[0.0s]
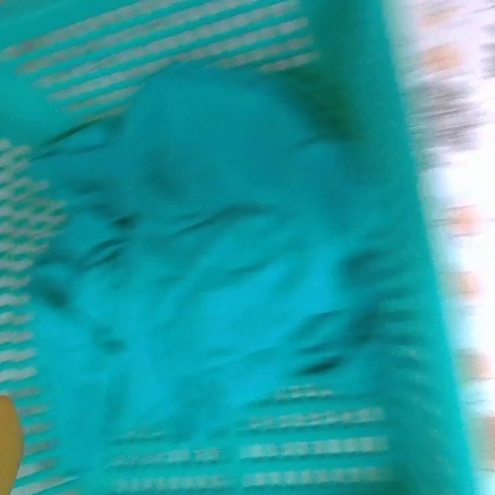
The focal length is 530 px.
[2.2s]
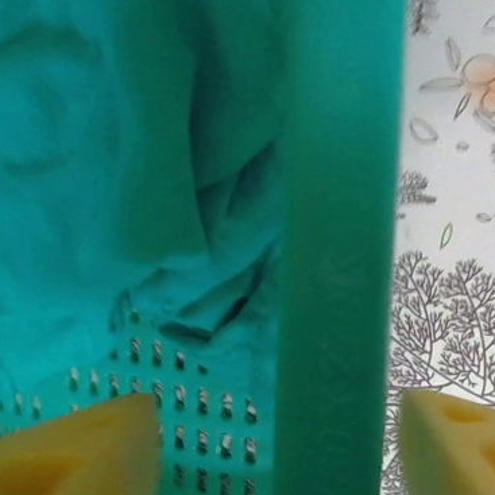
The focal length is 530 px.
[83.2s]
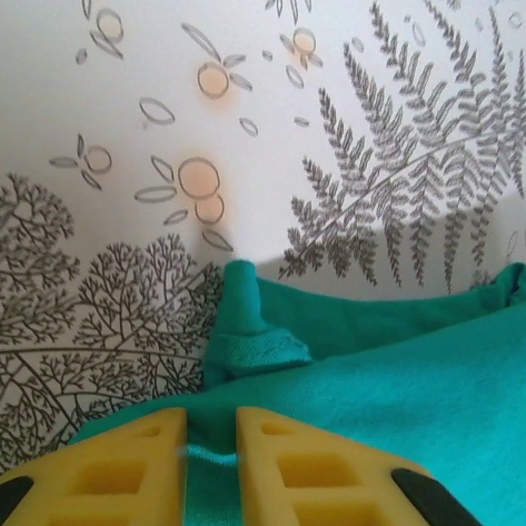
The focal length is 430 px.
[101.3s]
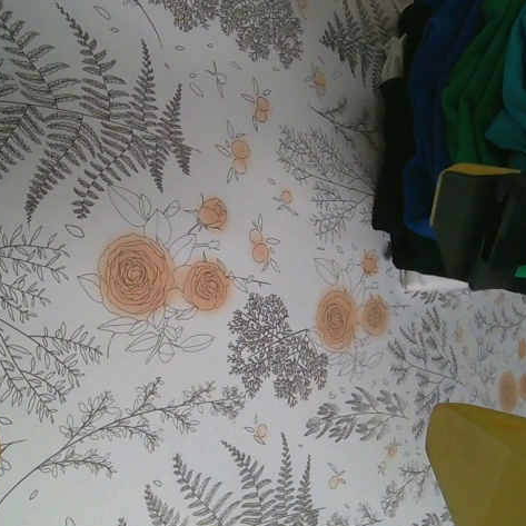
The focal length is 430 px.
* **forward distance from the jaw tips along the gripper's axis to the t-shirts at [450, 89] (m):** 0.24
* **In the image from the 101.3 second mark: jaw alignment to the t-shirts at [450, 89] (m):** right by 0.16, up by 0.05
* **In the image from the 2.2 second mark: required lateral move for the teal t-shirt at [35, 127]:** left
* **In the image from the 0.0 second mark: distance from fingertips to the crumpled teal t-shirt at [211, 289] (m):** 0.18
